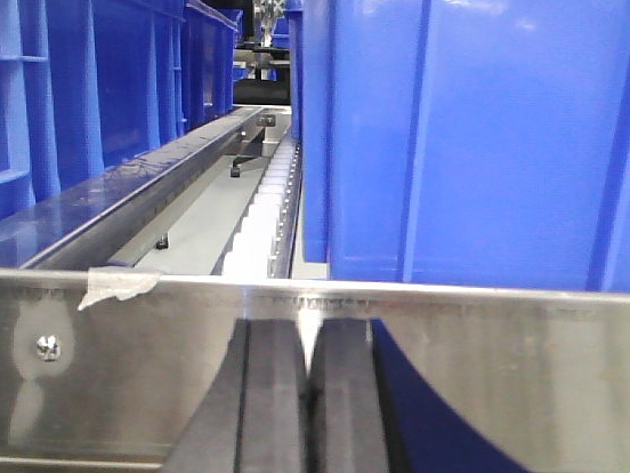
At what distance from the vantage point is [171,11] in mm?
534

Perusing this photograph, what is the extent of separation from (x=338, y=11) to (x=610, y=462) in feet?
0.611

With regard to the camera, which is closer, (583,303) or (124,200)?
(583,303)

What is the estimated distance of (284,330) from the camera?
101 millimetres

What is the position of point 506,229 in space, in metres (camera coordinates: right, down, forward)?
(0.068, -0.003, 0.203)

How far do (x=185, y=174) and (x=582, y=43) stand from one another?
307mm

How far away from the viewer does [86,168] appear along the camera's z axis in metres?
0.361

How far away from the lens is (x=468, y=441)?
0.077 m

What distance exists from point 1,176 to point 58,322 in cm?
10.1

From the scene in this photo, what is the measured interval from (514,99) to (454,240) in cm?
5.2

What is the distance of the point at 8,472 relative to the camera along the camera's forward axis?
0.214 metres

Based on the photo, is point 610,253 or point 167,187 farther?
point 167,187

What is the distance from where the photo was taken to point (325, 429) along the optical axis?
82mm

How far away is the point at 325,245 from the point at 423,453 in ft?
0.545

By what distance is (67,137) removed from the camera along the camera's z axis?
331 mm

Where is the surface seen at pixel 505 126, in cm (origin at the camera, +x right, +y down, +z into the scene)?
(6.5, -3.8, 19.2)

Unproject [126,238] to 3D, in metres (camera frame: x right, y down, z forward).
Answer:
(-0.099, 0.001, 0.295)

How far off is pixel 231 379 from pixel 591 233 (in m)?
0.160

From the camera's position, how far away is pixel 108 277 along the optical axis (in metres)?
0.199

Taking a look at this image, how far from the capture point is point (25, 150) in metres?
0.275

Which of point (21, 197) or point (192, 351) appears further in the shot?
point (21, 197)

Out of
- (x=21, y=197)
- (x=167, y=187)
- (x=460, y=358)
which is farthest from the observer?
(x=167, y=187)

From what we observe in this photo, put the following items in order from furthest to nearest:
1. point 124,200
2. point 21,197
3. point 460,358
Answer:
point 124,200, point 21,197, point 460,358
